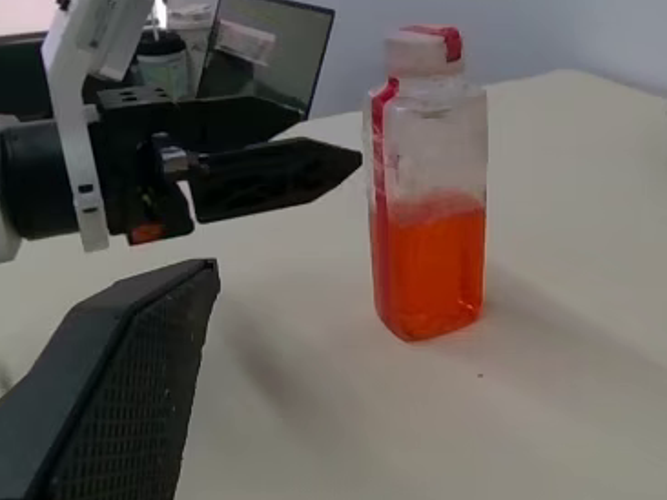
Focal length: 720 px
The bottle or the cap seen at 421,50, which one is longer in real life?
the bottle

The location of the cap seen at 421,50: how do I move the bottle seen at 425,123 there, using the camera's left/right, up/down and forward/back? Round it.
left by 0 cm, up by 4 cm, back by 0 cm

